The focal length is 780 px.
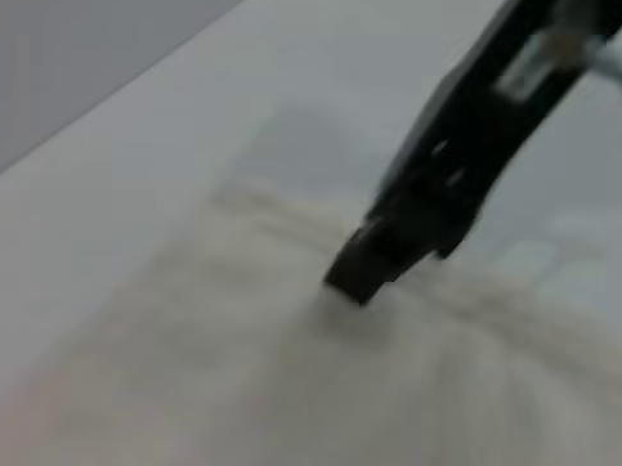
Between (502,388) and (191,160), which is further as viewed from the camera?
(191,160)

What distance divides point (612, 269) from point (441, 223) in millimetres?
109

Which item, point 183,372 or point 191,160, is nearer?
point 183,372

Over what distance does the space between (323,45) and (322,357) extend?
0.758ft

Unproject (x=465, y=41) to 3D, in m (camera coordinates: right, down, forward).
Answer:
(0.086, -0.107, 0.455)

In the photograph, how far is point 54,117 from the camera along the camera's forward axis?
1.347ft

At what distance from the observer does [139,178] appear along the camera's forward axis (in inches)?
15.22

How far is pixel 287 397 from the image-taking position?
28.3 centimetres

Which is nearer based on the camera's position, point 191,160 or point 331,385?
point 331,385

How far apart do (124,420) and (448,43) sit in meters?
0.287

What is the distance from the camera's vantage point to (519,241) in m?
0.334

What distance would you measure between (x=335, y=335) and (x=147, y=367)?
0.074 metres

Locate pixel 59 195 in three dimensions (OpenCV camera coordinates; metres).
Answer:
(-0.123, -0.019, 0.381)

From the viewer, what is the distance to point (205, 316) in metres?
0.315

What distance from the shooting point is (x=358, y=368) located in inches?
11.43

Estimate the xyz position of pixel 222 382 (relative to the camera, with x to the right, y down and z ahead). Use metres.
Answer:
(-0.033, 0.056, 0.290)

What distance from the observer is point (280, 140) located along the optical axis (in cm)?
40.0

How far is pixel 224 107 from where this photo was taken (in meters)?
0.427

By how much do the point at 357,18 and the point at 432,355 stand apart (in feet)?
0.858

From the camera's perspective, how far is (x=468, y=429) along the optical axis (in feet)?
0.881

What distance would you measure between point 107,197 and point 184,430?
0.475ft
